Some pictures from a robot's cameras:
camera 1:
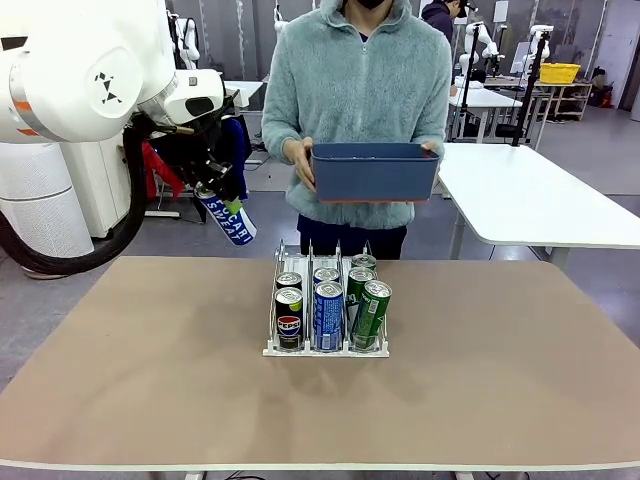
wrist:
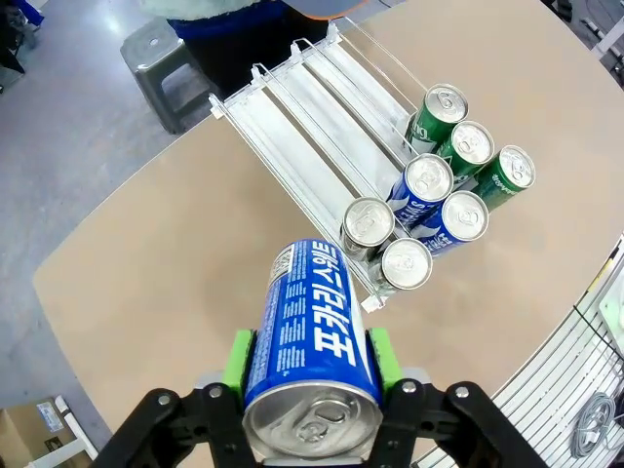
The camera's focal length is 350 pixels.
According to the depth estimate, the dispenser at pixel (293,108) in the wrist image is 50.2 centimeters from the camera.
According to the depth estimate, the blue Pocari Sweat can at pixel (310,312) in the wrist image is 13.2 centimeters from the camera.
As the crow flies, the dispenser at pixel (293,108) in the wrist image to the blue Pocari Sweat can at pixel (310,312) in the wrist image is 43.2 centimeters.
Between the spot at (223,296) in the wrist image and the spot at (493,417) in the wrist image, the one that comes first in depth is the spot at (493,417) in the wrist image.
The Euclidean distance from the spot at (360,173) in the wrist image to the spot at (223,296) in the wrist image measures 25.4 centimeters.
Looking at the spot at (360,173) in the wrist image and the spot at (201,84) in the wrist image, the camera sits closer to the spot at (360,173) in the wrist image.
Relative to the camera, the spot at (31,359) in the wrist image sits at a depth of 128.2 centimeters.
